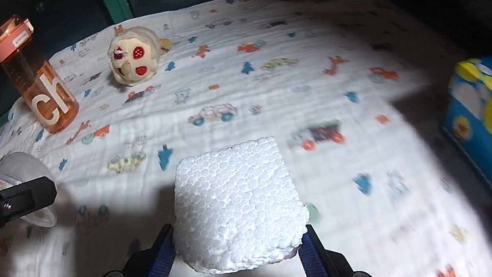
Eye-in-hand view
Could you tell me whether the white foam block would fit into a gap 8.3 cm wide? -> yes
